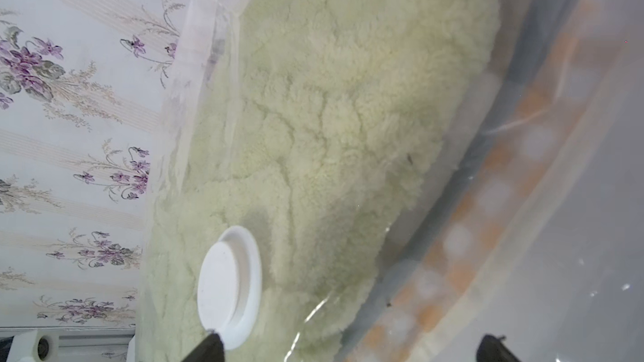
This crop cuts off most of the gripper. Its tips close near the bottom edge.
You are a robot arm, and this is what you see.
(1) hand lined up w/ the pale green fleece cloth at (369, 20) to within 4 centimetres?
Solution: No
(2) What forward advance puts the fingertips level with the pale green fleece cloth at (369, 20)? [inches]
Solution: 3 inches
